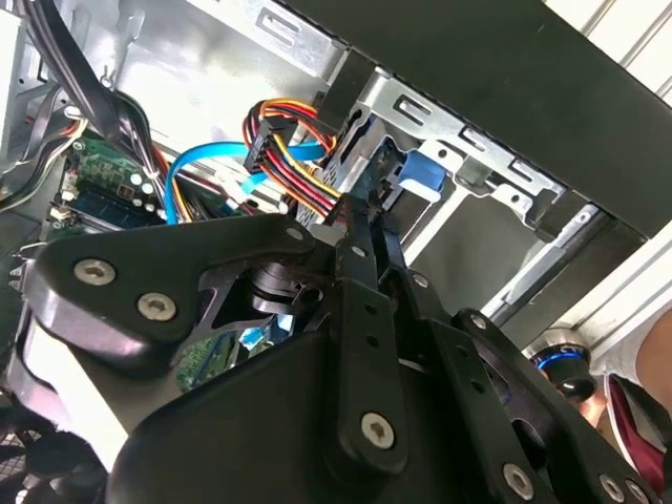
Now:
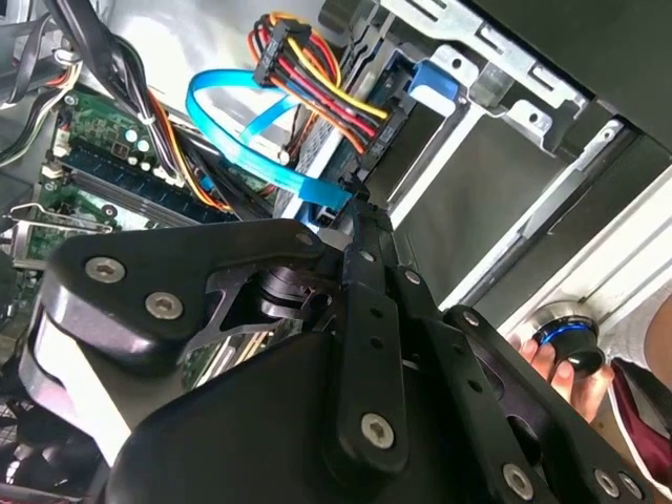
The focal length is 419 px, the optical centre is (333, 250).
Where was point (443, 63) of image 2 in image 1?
[430, 153]
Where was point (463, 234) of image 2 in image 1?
[454, 282]
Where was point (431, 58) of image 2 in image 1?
[418, 149]
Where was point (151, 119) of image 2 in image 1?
[156, 173]
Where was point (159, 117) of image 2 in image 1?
[162, 169]
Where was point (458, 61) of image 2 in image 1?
[444, 151]
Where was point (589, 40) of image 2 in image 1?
[563, 143]
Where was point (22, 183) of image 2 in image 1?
[31, 220]
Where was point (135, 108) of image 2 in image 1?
[140, 162]
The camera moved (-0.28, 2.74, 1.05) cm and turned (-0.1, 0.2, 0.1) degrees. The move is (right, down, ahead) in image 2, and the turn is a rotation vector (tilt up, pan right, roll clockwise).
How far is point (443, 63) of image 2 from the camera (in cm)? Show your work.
In image 1: (430, 153)
Lens distortion: small
Corrected for the turn = (430, 153) rotated by (0.1, -0.2, -0.1) degrees = (428, 152)
Shift in y = 152 - 63 = 89 px
Pixels from centre = 152 - 250 = -98 px
Depth = (focal length * move down - pixels from centre * move ahead) / shift = (419 * 2.74 - (-98) * 1.05) / 89 = (1148.06 - (-102.9)) / 89 = 1250.96 / 89 = 14.1 cm
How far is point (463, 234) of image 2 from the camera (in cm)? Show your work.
In image 1: (454, 282)
Lens distortion: small
Corrected for the turn = (454, 282) rotated by (0.1, -0.2, -0.1) degrees = (452, 281)
Shift in y = 281 - 234 = 47 px
Pixels from centre = 281 - 250 = 31 px
Depth = (focal length * move down - pixels from centre * move ahead) / shift = (419 * 2.74 - 31 * 1.05) / 47 = (1148.06 - 32.55) / 47 = 1115.51 / 47 = 23.7 cm
